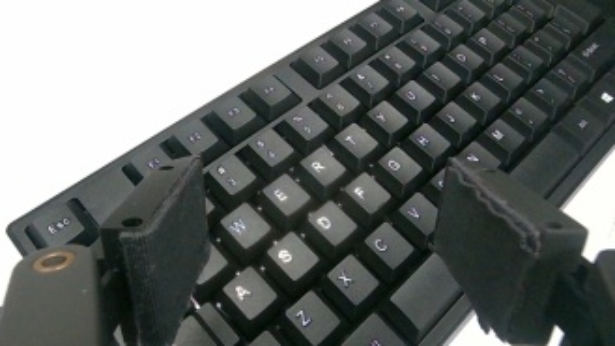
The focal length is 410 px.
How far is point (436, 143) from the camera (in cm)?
16.2
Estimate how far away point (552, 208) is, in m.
0.081
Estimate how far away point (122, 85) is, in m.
0.189
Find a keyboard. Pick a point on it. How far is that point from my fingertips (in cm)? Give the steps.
Where the fingertips would meet: at (313, 206), depth ≈ 10.8 cm
Keyboard: at (505, 85), depth ≈ 18.0 cm
Ahead = object depth − fingertip depth = 18.0 − 10.8 = 7.2 cm
Right of the fingertips ≈ 8.9 cm
Down from the fingertips ≈ -5.8 cm
Straight-line distance = √(ahead² + right² + down²) = √(7.2² + 8.9² + (-5.8)²) = 12.8 cm
